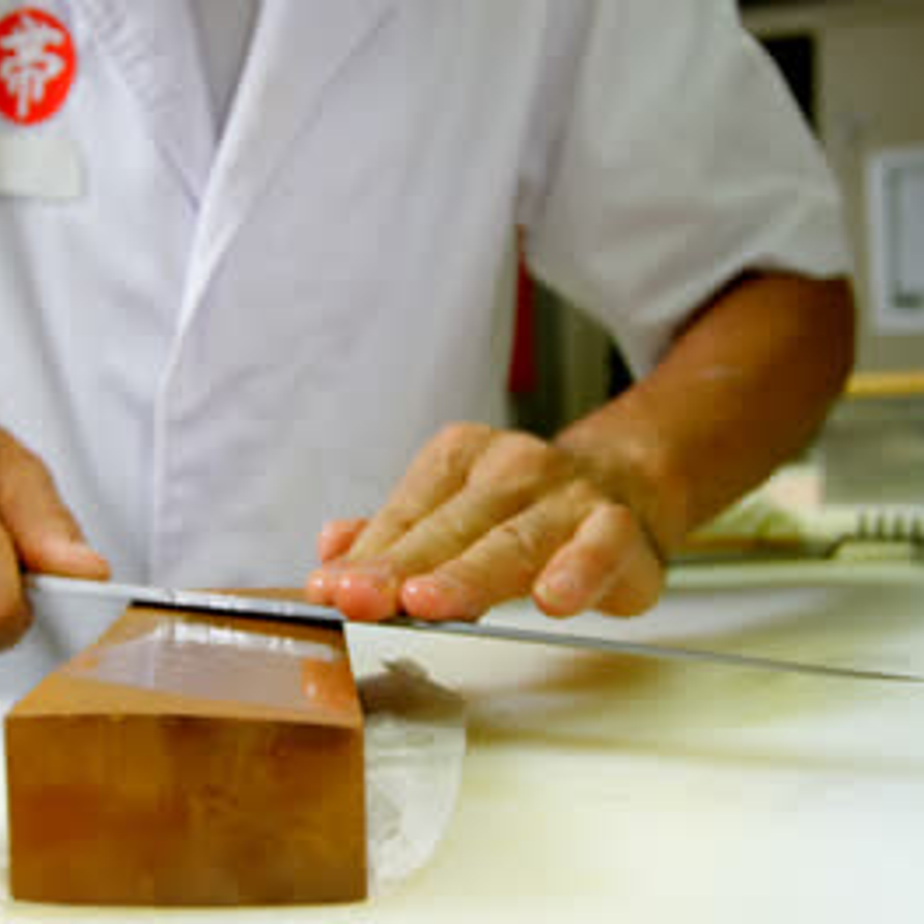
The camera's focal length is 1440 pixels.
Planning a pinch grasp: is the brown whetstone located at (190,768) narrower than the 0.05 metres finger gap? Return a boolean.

False

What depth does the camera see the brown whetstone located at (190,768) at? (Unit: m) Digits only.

0.314

